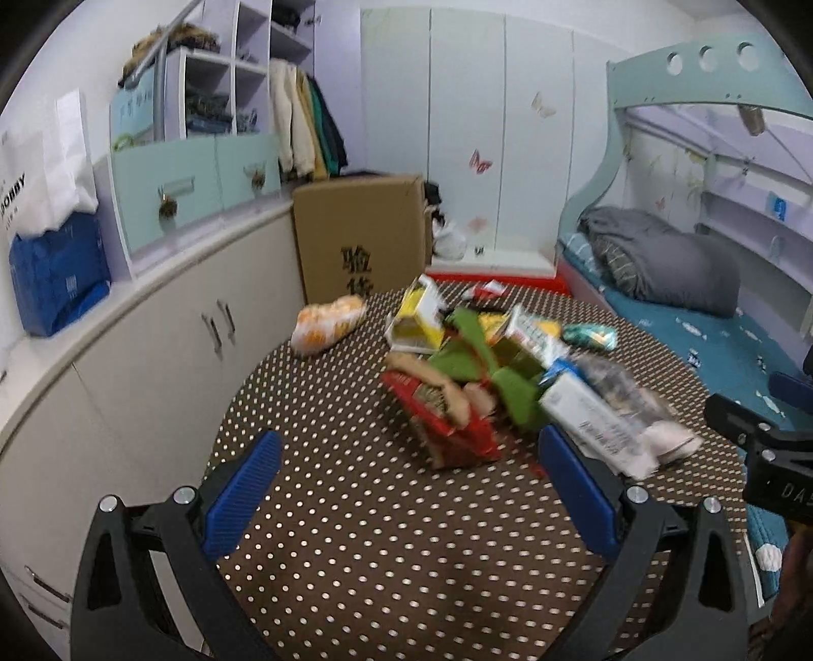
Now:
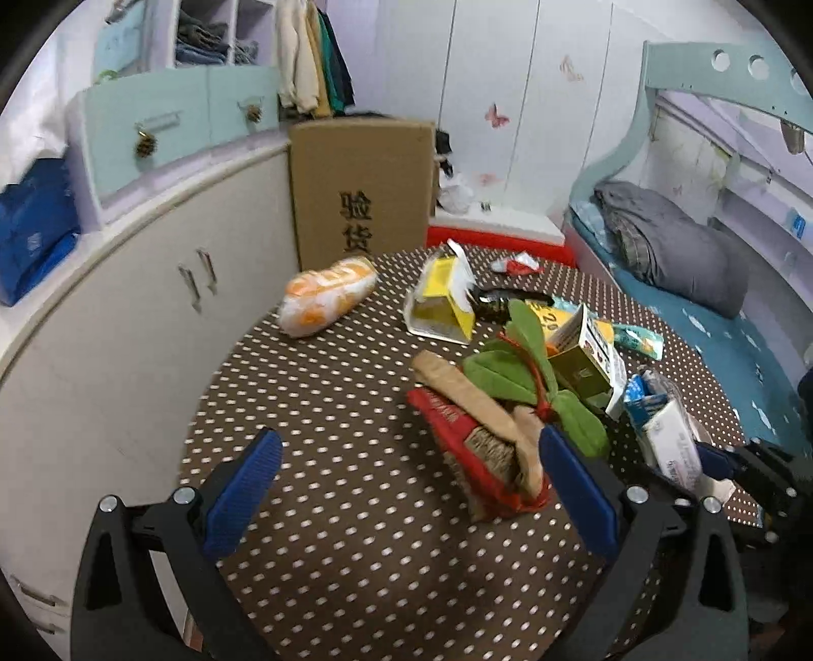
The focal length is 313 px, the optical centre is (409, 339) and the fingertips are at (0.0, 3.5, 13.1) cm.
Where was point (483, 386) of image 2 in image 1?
[441, 371]
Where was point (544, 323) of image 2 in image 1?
[493, 325]
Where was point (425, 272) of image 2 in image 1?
[403, 300]
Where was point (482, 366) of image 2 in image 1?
[441, 358]
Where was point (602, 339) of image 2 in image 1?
[541, 332]
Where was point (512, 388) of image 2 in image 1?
[462, 370]
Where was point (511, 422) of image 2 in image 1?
[445, 378]
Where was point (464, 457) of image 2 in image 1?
[418, 410]
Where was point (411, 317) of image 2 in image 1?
[393, 335]
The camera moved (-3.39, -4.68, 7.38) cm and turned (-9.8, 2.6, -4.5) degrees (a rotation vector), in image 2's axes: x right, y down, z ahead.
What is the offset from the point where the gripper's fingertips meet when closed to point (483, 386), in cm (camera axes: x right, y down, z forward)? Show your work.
Match in image 1: (441, 371)
Lens distortion: small
Corrected for the turn = (441, 371) rotated by (9.8, -2.6, 4.5) degrees = (426, 319)
Shift in y = 319 − 386 = -67 px
Pixels from centre = 319 − 339 = -20 px
Depth = (focal length × move down − pixels from centre × move ahead) ÷ shift = (313 × (-4.68) − (-20) × 7.38) ÷ (-67) = (-1464.84 − (-147.6)) ÷ (-67) = -1317.24 ÷ (-67) = 19.7 cm
Right of the camera ≈ 4.8 cm
Down from the camera ≈ 3.0 cm
Offset = (right, down, depth) − fingertips = (4.8, 3.0, 19.7) − (0.0, 3.5, 13.1) = (4.8, -0.5, 6.6) cm
Between the fingers? no
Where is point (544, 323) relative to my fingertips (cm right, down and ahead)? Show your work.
Match in image 1: (493, 325)
Lens distortion: too large to triangulate
Estimated depth ≈ 23.8 cm
Right of the camera ≈ 11.1 cm
Down from the camera ≈ -1.3 cm
Offset = (right, down, depth) − fingertips = (11.1, -1.3, 23.8) − (0.0, 3.5, 13.1) = (11.1, -4.8, 10.7) cm
Between the fingers? no
